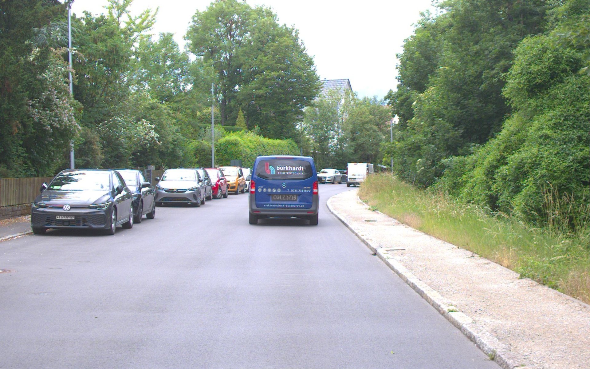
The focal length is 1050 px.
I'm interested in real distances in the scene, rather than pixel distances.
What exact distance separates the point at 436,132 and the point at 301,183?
15.9 metres

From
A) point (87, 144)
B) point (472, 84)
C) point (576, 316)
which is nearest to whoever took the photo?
point (576, 316)

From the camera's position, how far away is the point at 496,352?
8.63 meters

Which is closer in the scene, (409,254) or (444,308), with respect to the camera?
(444,308)

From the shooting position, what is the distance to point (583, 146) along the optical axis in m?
25.1

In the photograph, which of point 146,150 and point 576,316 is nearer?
point 576,316

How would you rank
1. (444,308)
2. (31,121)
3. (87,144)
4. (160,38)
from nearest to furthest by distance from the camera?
(444,308) → (31,121) → (87,144) → (160,38)

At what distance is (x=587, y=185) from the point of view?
24.7 metres

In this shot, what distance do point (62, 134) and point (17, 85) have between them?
23.3ft

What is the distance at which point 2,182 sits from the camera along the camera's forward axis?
1024 inches

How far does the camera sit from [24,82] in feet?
83.5

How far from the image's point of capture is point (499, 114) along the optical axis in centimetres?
3820

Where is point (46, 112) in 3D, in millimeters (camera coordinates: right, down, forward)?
(-6645, -1831, 28388)

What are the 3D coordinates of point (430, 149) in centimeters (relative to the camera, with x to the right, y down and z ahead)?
(545, -122, 4181)

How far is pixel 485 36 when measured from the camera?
1534 inches

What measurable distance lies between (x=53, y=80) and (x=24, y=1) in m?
2.20

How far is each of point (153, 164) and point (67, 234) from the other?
29.6 meters

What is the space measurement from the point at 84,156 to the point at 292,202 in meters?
14.9

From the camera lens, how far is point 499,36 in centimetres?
4025

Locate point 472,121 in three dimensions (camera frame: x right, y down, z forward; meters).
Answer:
(6.70, -2.18, 39.39)

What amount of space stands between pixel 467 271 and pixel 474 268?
0.50m

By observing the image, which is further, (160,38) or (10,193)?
(160,38)

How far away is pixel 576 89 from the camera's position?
85.0 ft
